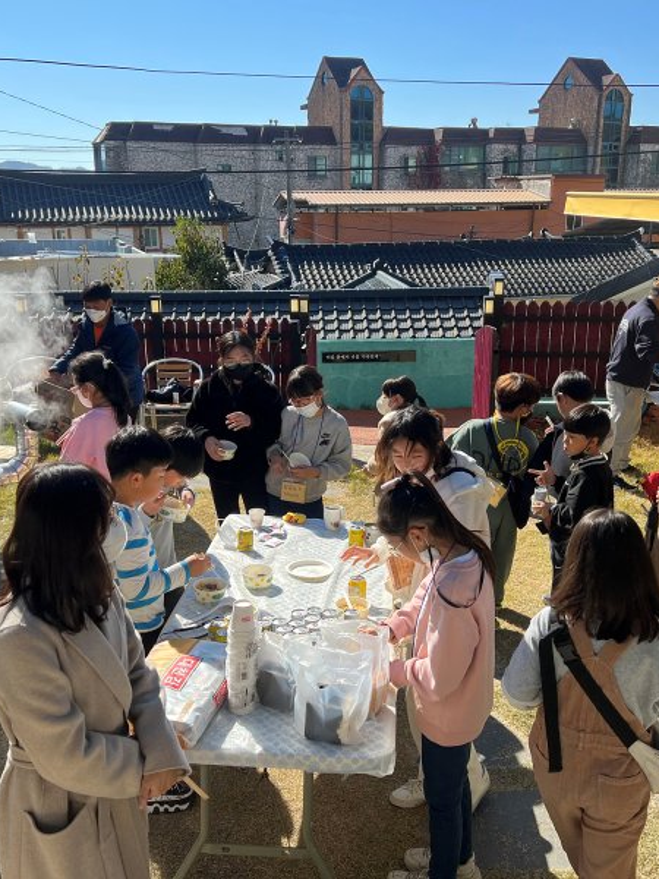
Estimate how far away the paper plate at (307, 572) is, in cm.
388.9
